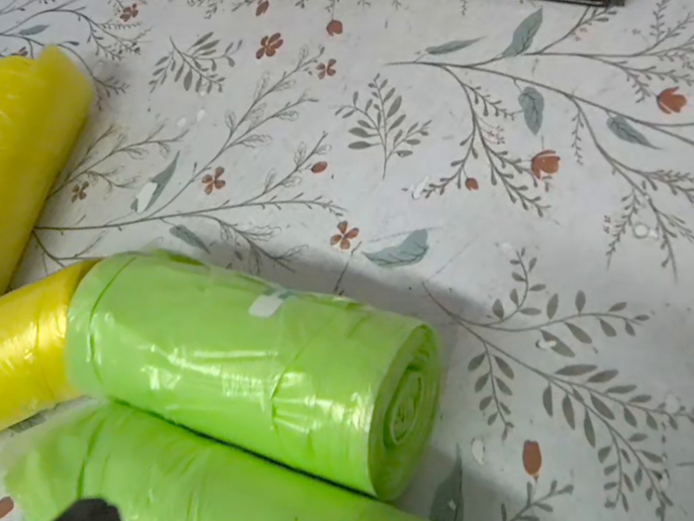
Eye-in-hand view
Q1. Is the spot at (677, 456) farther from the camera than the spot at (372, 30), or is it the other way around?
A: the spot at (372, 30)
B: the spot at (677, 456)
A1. A

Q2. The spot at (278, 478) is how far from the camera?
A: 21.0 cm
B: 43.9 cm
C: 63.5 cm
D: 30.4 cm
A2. A

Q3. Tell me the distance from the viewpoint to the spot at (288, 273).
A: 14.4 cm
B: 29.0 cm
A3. B

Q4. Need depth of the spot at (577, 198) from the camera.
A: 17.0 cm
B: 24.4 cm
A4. B

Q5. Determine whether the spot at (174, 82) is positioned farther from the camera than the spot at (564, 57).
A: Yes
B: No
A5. A

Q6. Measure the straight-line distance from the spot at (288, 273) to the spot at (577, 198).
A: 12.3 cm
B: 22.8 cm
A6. A

